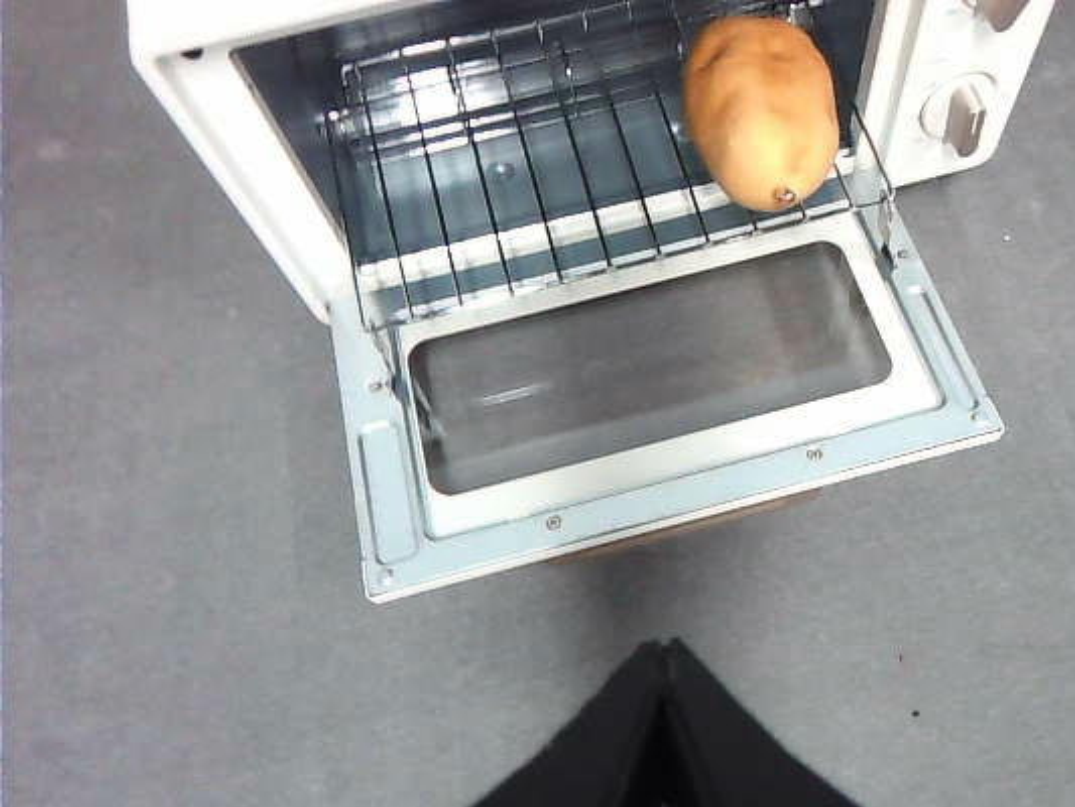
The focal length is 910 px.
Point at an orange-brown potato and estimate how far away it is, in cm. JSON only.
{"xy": [755, 75], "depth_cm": 38.0}
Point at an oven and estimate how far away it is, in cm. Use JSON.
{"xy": [593, 354], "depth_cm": 48.9}
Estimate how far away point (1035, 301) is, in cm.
48.7
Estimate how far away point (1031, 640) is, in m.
0.420
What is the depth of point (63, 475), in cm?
47.2
